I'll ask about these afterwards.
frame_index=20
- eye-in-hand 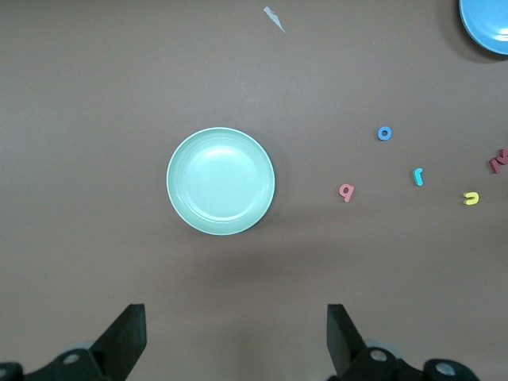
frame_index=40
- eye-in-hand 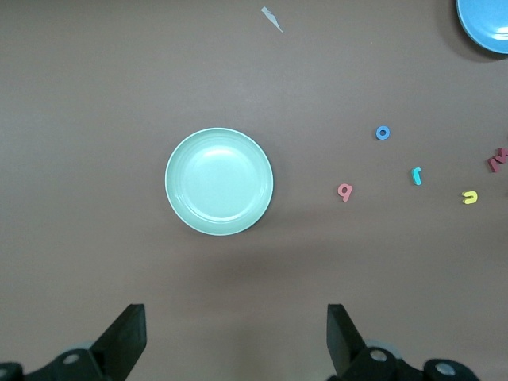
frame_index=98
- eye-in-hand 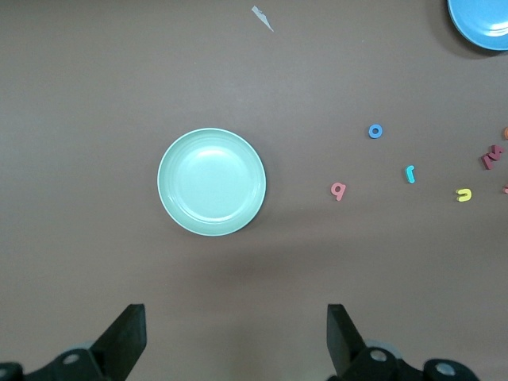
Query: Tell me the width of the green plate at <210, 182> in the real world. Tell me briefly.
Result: I'd put it at 19.9 centimeters.
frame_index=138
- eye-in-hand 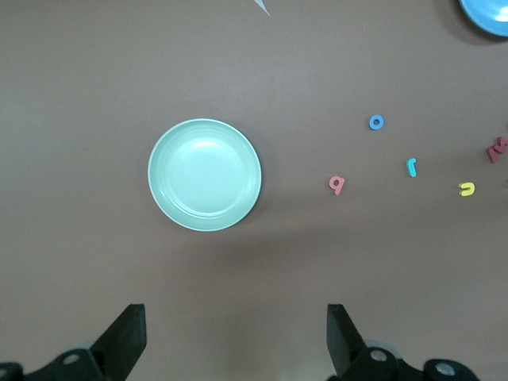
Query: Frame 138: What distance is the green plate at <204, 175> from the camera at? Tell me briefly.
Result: Somewhere near 55.6 centimeters.
